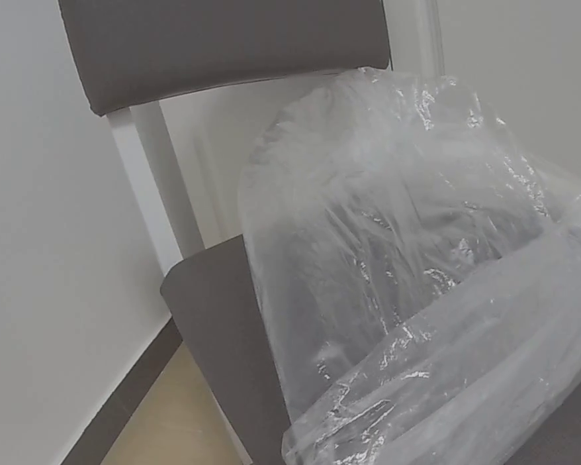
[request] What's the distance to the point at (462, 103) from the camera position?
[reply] It's about 0.300 metres away.
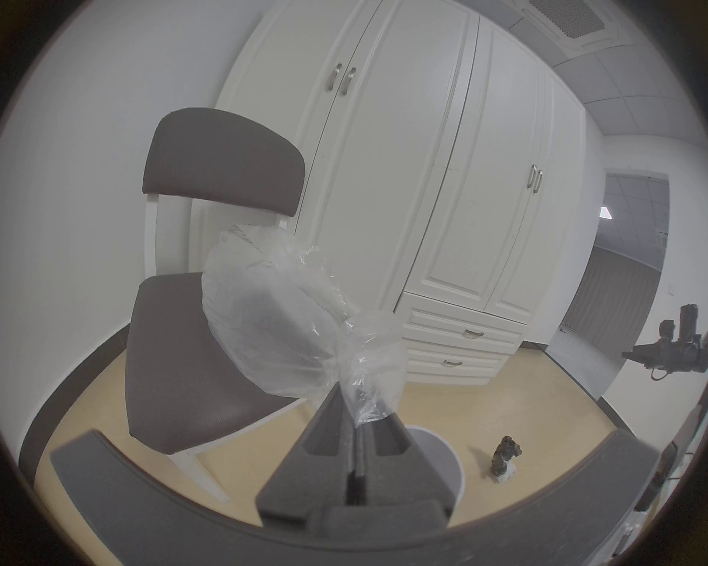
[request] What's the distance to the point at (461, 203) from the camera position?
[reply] It's about 0.561 metres away.
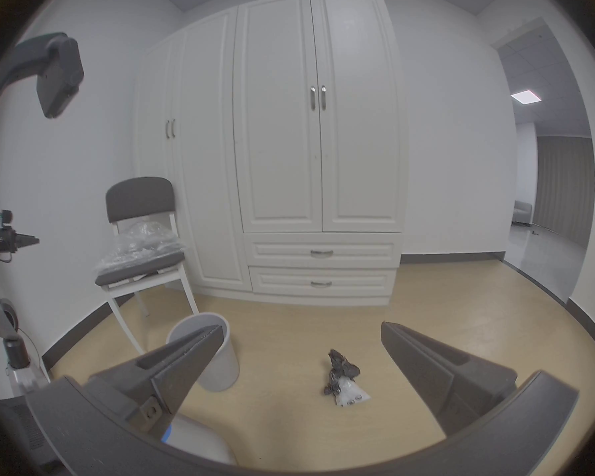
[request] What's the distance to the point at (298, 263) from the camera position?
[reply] It's about 0.863 metres away.
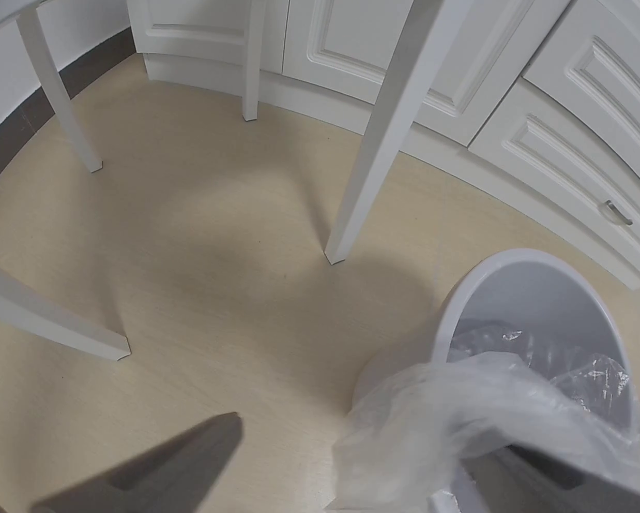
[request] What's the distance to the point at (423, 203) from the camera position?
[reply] It's about 0.502 metres away.
